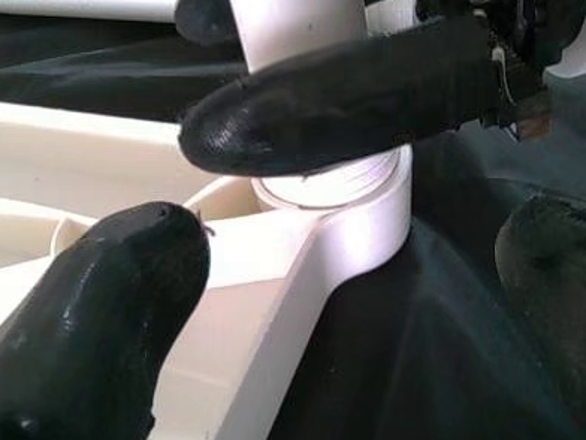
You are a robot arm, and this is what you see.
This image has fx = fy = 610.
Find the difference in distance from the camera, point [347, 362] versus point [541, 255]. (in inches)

4.6 in.

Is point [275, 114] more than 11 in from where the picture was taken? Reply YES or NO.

NO.

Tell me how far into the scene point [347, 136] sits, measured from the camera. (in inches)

4.9 in.

